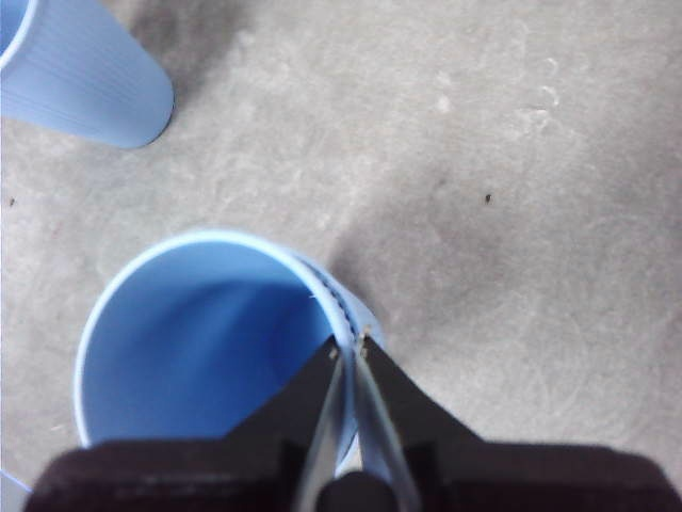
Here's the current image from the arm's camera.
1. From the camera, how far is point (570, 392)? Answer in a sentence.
The estimated depth of point (570, 392) from the camera is 22.1 cm.
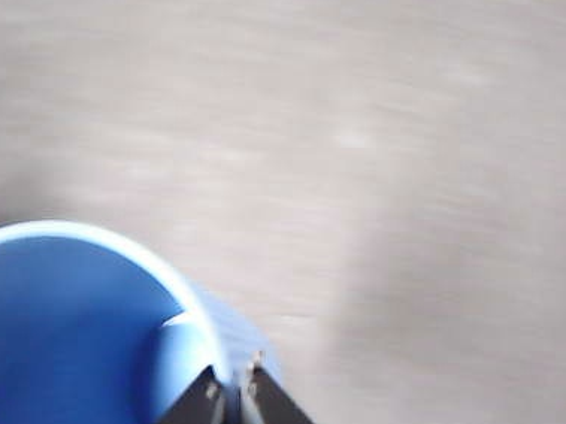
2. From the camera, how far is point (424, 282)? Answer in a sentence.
The estimated depth of point (424, 282) from the camera is 41.3 cm.
